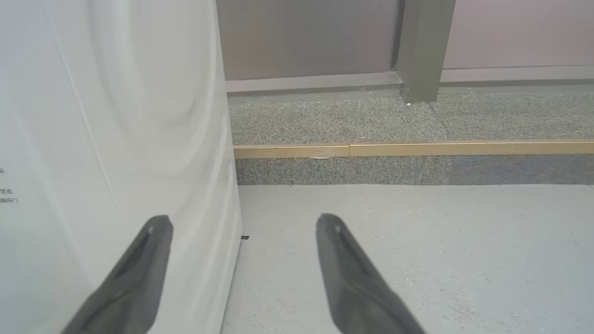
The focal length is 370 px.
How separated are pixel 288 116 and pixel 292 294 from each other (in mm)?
528

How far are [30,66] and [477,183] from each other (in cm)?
96.4

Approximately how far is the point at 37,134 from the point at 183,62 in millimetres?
253

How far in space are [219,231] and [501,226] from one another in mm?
590

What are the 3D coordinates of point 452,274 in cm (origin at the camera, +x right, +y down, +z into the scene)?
(27.8, 19.5, 71.4)

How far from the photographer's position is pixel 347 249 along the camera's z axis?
0.10 metres

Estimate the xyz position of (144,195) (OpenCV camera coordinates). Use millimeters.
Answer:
(-132, 24, 306)

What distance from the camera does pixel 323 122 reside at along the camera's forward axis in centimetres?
101.5

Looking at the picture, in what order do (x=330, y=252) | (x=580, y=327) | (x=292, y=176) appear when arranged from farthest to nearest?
(x=292, y=176) → (x=580, y=327) → (x=330, y=252)

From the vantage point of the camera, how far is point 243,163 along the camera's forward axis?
3.048 ft

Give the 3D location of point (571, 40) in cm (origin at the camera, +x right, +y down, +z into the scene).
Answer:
(75.5, -34.9, 111.6)

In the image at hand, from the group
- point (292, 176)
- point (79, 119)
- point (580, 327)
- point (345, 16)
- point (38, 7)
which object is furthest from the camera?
point (345, 16)

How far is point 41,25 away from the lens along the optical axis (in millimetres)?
179

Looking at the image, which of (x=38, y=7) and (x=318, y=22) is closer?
(x=38, y=7)

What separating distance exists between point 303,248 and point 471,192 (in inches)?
17.17

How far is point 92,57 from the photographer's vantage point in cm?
22.6

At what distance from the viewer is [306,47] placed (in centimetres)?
114.6

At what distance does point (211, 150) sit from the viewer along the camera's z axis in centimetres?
54.3

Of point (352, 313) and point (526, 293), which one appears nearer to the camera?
point (352, 313)

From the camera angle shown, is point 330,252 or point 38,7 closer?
point 330,252

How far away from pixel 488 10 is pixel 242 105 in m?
0.72

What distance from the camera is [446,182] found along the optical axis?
952 mm

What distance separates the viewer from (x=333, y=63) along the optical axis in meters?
1.18
